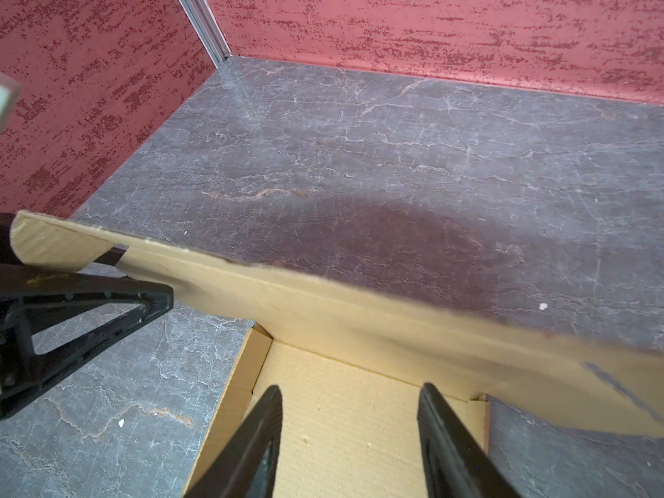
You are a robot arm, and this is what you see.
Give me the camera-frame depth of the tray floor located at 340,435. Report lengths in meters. 0.241 m
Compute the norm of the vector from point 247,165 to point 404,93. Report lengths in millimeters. 264 mm
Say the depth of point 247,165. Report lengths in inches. 17.1 in
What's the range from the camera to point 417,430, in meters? 0.228 m
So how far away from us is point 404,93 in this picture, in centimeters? 42.4 cm
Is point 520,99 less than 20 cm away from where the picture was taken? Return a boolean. false
